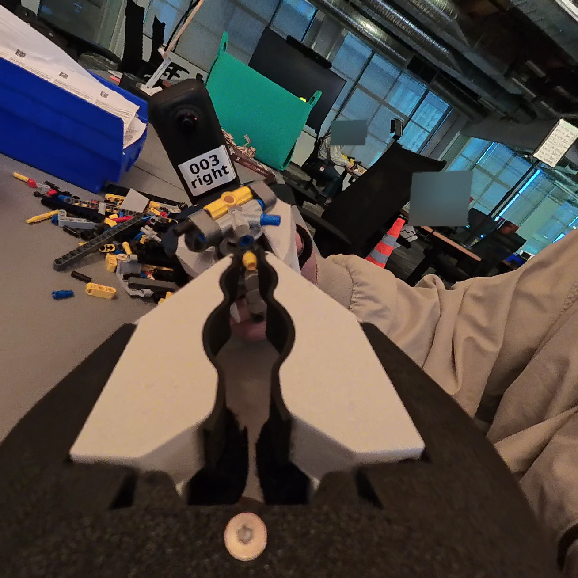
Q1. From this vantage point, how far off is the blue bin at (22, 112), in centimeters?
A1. 36.4

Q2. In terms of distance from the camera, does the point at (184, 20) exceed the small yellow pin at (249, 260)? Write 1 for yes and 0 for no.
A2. 1

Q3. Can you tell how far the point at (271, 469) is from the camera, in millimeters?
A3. 241

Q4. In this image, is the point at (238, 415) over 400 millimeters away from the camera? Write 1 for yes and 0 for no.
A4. 0

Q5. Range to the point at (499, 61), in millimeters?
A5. 4806

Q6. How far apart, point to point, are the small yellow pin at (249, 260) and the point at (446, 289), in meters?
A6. 0.373

